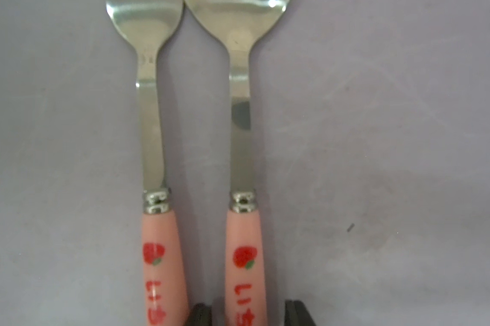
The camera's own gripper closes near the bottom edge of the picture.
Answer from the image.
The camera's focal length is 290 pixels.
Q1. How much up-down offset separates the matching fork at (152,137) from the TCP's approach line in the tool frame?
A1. 0.052 meters up

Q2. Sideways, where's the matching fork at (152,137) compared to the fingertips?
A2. 0.031 meters to the left

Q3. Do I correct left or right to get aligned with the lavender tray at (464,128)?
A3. Right

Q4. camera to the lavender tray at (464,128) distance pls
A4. 0.091 meters

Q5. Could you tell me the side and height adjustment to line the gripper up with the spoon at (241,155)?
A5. 0.003 meters to the left, then 0.048 meters up

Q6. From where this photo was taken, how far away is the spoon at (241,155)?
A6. 0.090 meters

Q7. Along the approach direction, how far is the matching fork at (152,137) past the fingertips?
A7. 0.021 meters

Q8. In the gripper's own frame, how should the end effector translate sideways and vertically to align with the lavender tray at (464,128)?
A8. 0.068 meters to the right, then 0.054 meters up

